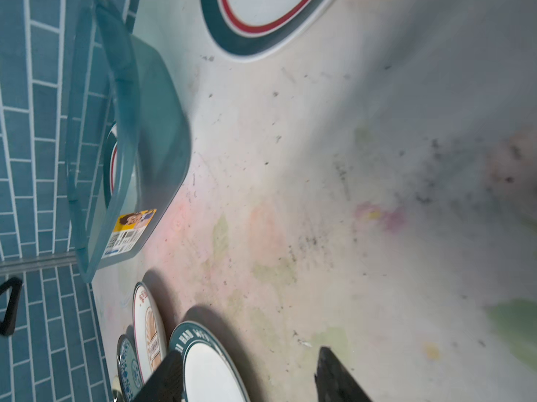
Aligning the TCP with the sticker at (x=130, y=225) requires a shift to the left.
The axial distance from the jaws to the sticker at (x=130, y=225) is 219 mm.
